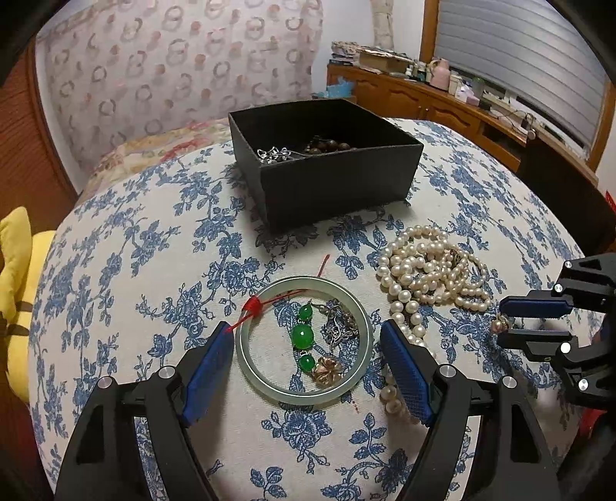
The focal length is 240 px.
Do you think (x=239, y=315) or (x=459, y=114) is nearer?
(x=239, y=315)

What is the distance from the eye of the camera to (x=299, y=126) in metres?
0.22

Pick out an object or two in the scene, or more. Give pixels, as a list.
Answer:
- pale jade bangle (304, 339)

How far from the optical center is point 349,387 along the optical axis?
103 millimetres

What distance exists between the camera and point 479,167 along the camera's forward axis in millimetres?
262

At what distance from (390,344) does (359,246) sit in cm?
7.8

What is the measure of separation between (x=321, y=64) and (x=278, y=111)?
2.18 m

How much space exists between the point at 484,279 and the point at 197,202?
0.802ft

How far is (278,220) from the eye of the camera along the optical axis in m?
0.15

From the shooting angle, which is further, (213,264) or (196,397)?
(213,264)

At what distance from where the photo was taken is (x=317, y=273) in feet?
0.48

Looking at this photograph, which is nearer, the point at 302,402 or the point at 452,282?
the point at 302,402

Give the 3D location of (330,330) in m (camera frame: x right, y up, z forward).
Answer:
(0.012, -0.037, 0.125)

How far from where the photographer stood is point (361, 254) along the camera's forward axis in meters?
0.16

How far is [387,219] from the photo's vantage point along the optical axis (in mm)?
178

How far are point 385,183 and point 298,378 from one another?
0.15m

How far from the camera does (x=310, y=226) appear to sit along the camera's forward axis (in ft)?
0.56

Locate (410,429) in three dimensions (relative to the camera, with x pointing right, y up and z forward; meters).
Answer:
(0.052, -0.085, 0.090)
